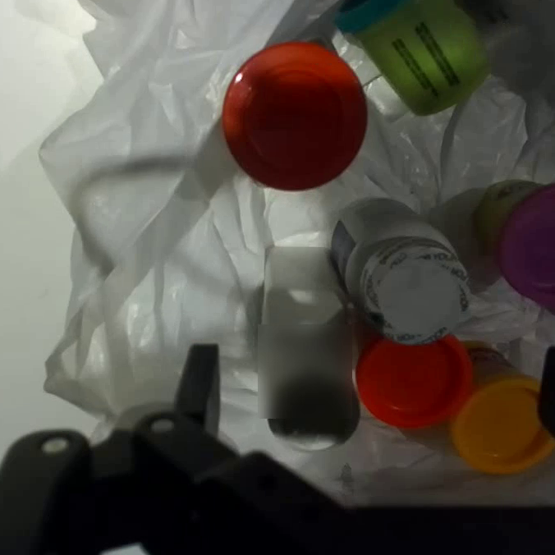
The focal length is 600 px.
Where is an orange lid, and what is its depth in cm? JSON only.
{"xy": [293, 104], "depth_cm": 17.6}
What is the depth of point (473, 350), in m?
0.308
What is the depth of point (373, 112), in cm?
28.0
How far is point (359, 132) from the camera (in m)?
0.181
